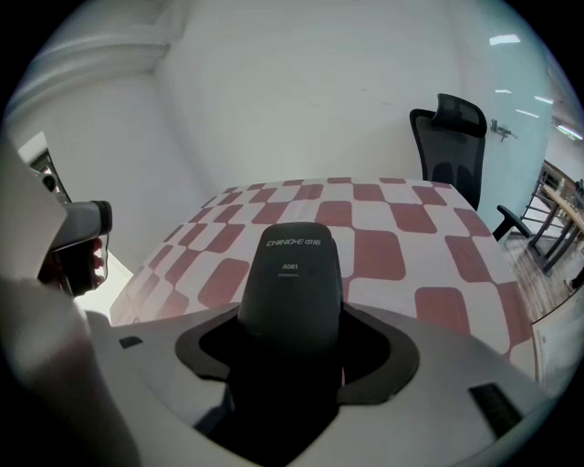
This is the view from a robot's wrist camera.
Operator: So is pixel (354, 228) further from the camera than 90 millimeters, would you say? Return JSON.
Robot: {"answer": true}
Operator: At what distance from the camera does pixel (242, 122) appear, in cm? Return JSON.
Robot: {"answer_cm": 75.9}
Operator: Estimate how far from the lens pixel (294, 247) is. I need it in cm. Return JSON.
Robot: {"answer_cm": 9.4}
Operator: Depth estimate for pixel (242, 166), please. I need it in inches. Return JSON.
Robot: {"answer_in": 39.3}
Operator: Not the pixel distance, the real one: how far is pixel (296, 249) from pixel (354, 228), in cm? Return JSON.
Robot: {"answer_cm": 15.0}
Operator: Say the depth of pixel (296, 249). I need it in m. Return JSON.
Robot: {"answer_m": 0.093}
